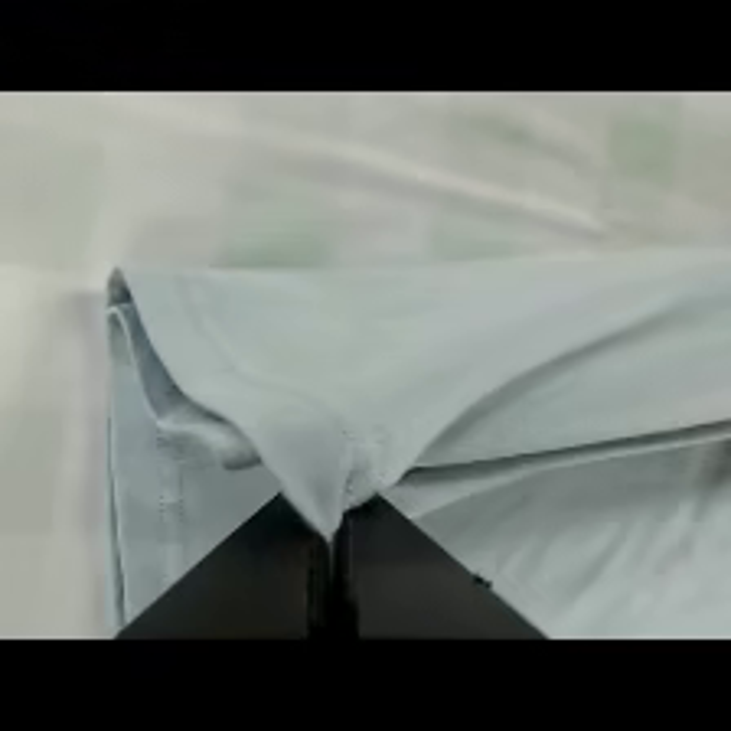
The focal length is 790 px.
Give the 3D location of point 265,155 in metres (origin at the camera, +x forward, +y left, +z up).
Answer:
(0.254, 0.024, 0.072)

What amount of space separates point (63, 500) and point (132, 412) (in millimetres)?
33

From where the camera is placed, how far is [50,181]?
0.226 metres

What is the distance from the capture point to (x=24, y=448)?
230 millimetres

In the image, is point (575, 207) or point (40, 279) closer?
point (40, 279)

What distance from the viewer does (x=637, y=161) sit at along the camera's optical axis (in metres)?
0.325

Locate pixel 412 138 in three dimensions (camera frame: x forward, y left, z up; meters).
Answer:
(0.277, -0.026, 0.085)

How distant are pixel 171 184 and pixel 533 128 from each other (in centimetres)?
14.3

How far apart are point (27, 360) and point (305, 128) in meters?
0.115

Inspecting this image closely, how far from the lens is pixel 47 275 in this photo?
228 mm

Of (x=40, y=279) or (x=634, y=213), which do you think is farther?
(x=634, y=213)

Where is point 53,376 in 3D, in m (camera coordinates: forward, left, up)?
(0.232, 0.085, 0.000)

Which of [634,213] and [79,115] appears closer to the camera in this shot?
[79,115]

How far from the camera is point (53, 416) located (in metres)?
0.233

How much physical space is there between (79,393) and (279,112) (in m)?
0.110

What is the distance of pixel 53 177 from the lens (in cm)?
22.6

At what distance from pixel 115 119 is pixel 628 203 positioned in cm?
20.8

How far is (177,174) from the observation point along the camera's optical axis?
0.242 metres

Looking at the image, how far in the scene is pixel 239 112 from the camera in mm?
249

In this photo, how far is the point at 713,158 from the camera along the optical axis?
0.345 metres

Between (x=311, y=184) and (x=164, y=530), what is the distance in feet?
0.401
